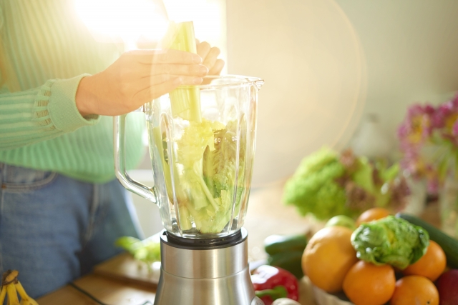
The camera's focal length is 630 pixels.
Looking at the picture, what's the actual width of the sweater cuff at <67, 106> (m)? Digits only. 0.072
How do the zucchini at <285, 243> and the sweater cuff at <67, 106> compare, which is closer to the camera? sweater cuff
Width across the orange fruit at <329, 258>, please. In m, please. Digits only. 0.103
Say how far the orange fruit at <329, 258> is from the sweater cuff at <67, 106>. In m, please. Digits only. 0.464
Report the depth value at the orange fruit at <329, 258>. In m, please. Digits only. 0.989
